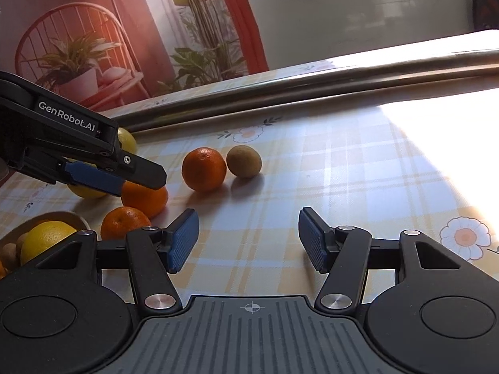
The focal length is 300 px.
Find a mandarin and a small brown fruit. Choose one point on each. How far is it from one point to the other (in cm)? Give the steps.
Mandarin: at (203, 165), depth ≈ 22.5 cm
Small brown fruit: at (243, 159), depth ≈ 22.7 cm
Offset across the image ≈ 3.1 cm
Depth offset = 22.7 − 22.5 = 0.2 cm
Straight-line distance = √(offset across the image² + depth offset²) = √(3.1² + 0.2²) = 3.1 cm
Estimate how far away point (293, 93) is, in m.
0.310
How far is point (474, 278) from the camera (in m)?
0.054
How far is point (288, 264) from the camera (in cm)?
15.8
